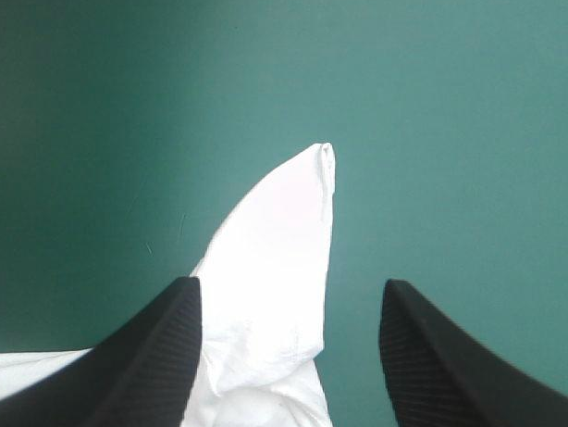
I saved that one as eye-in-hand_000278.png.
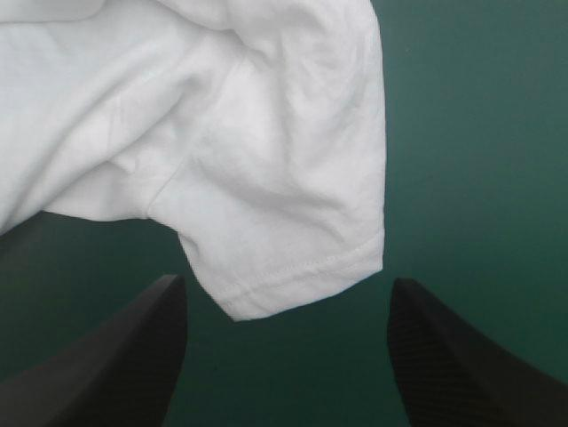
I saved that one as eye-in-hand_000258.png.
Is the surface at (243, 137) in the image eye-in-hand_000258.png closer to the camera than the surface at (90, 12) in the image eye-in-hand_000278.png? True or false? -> true
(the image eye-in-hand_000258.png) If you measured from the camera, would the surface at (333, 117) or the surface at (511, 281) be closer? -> surface at (333, 117)
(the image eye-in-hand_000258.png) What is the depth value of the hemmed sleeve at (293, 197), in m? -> 0.204
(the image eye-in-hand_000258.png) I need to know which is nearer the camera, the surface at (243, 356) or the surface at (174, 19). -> surface at (174, 19)
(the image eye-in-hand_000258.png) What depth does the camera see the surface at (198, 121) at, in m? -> 0.200
